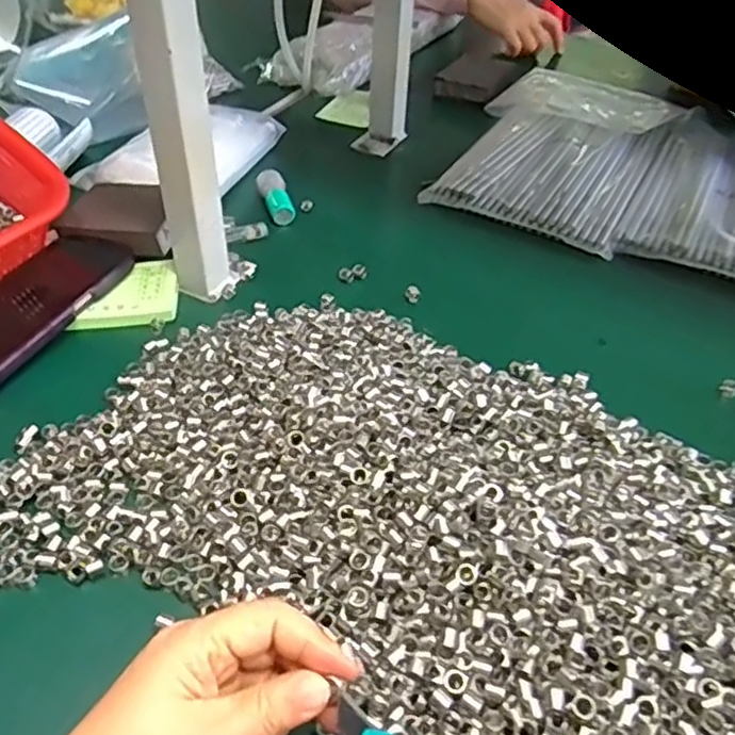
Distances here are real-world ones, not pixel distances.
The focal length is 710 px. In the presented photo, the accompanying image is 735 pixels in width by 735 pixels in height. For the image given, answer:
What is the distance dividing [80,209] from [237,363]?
0.804ft

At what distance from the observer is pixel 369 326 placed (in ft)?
1.721

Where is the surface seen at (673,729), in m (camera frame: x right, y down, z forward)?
(0.135, 0.159, 0.315)

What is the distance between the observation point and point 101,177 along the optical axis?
64.2cm

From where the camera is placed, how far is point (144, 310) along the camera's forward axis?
0.539 m

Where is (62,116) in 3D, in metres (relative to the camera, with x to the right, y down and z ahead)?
(-0.332, -0.273, 0.776)

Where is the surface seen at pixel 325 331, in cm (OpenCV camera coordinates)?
(-3.0, -2.6, 51.2)

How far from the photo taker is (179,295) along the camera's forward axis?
558 mm

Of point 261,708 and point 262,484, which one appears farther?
point 262,484

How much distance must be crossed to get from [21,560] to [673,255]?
552mm

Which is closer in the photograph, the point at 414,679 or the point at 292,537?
the point at 414,679

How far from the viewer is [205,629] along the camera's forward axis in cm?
26.7

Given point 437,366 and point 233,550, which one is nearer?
point 233,550

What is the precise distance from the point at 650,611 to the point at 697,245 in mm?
391

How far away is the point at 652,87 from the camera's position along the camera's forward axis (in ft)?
3.219

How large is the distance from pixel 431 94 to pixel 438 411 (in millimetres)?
564

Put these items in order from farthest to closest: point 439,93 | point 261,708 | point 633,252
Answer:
1. point 439,93
2. point 633,252
3. point 261,708

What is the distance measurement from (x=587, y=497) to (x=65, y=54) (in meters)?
0.726

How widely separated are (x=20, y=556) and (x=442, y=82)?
28.60 inches

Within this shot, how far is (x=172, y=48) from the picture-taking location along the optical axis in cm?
43.4

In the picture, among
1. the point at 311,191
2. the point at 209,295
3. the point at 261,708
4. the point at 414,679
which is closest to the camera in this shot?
the point at 261,708

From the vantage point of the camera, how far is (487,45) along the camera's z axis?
1.121 m

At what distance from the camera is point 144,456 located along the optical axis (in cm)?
42.7
